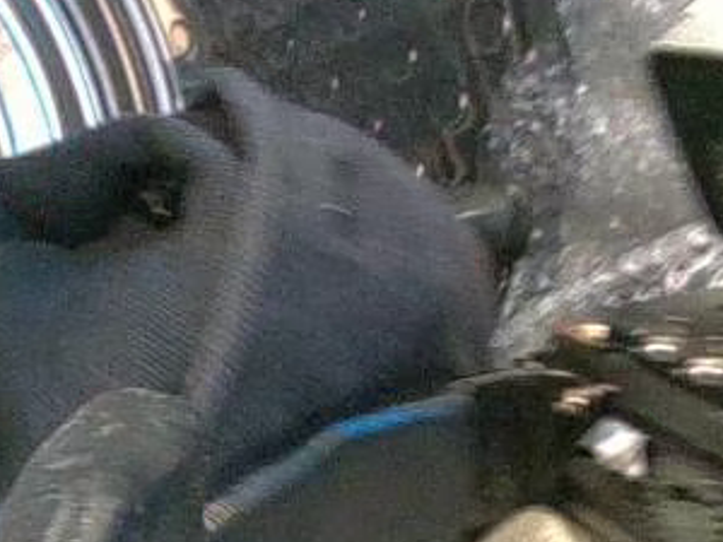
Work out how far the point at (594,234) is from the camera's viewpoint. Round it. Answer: 29 centimeters or so.
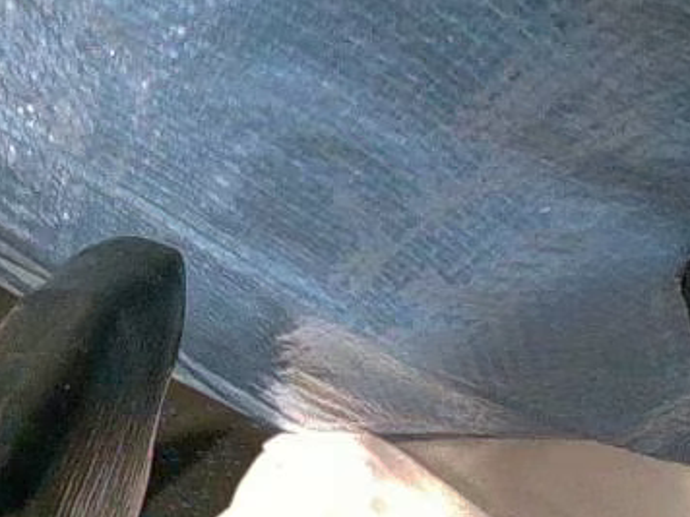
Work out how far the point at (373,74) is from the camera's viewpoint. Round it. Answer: 9 centimeters or so.
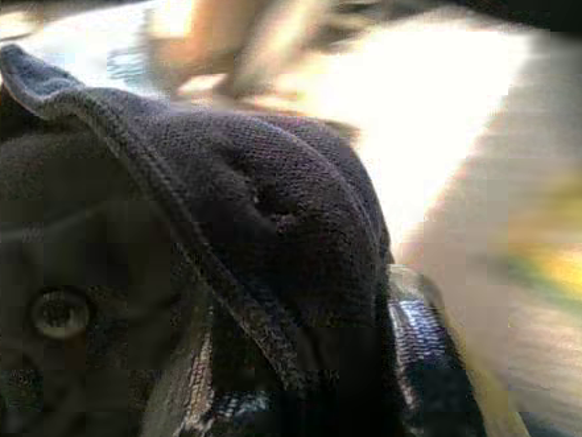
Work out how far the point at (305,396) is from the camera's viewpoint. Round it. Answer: 6 centimeters or so.
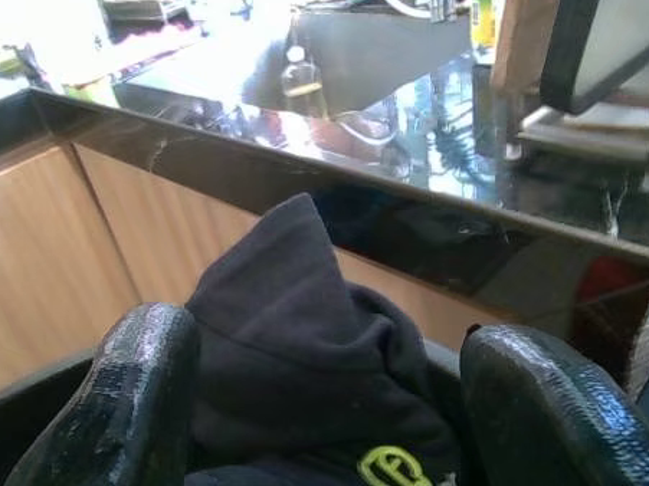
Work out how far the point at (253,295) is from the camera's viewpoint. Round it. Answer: 23 centimeters or so.
